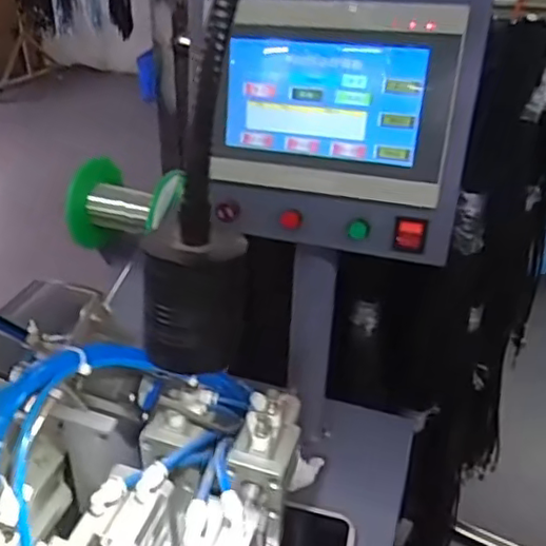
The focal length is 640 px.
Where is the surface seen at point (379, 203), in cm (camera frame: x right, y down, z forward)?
(8.4, -5.5, 51.3)

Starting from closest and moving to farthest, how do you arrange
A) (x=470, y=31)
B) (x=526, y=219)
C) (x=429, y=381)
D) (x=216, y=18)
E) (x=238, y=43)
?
1. (x=216, y=18)
2. (x=470, y=31)
3. (x=238, y=43)
4. (x=526, y=219)
5. (x=429, y=381)

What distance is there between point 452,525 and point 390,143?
0.734 m

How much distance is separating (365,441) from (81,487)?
0.335 metres

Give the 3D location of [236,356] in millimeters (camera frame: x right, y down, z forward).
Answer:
(-45, 102, 778)

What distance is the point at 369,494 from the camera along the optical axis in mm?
666

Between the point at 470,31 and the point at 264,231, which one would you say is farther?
the point at 264,231

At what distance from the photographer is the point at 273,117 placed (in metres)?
0.509

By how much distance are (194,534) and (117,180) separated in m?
0.259

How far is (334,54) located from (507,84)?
224mm

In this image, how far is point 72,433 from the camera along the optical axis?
0.460m

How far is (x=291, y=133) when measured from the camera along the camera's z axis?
51.0cm

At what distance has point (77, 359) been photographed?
0.336m

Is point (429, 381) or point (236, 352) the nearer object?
point (236, 352)

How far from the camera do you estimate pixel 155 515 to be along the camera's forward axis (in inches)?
17.28

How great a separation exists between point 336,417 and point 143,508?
0.335 m

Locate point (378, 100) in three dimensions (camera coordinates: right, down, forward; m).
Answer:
(0.079, -0.130, 0.488)

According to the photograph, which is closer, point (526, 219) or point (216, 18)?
point (216, 18)

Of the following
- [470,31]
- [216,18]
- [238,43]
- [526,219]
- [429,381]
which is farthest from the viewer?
[429,381]

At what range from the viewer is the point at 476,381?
0.941m

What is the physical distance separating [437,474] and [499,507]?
63.7cm

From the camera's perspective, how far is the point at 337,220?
0.533 m

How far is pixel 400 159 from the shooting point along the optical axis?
0.495 metres
